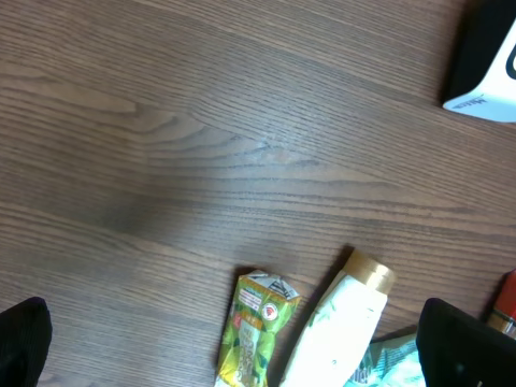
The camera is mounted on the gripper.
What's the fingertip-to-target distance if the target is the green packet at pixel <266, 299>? 22.6 cm
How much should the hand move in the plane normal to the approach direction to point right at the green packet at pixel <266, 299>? 3.4 cm to the right and 14.8 cm down
